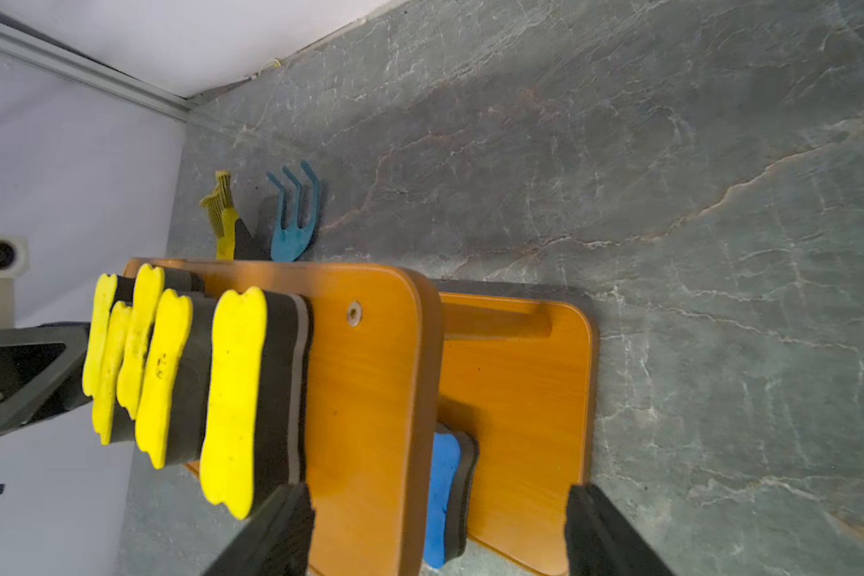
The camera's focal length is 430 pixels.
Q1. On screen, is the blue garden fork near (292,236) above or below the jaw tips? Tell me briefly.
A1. In the shot, the blue garden fork near (292,236) is above the jaw tips.

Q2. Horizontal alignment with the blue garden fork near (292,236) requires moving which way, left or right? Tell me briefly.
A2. My answer: left.

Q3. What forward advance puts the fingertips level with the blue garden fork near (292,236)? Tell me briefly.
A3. That'd be 33.6cm.

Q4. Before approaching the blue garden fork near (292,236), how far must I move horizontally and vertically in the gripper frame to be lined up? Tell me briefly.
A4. Go 14.5cm left and 7.7cm down.

